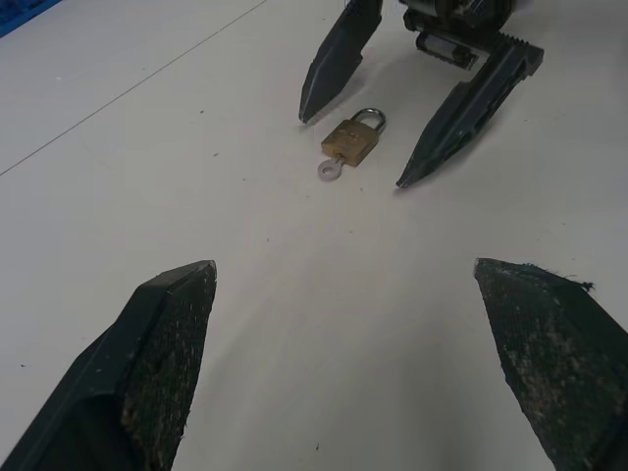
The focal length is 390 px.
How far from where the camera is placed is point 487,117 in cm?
17.6

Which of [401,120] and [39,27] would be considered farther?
[39,27]

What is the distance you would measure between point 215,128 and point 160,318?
205mm

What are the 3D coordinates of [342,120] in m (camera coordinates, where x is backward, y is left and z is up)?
(-0.233, -0.017, 0.070)

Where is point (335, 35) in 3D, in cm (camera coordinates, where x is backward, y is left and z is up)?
(-21.3, -1.1, 11.2)

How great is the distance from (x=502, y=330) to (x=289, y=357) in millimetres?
88

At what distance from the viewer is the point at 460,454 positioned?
0.110m

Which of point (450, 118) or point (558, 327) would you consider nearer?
point (558, 327)

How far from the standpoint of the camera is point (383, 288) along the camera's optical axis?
0.165 meters

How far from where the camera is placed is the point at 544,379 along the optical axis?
0.241ft

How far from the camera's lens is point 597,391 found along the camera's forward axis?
0.061 m

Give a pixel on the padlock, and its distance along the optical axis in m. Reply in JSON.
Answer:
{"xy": [351, 143], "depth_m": 0.210}

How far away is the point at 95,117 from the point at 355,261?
9.45 inches

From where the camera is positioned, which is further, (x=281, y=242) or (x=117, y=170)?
(x=117, y=170)

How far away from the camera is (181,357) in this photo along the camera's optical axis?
0.077 metres

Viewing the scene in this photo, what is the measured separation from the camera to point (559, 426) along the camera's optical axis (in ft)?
0.226

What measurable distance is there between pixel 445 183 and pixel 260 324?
0.113 meters

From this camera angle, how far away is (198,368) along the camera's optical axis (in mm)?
89
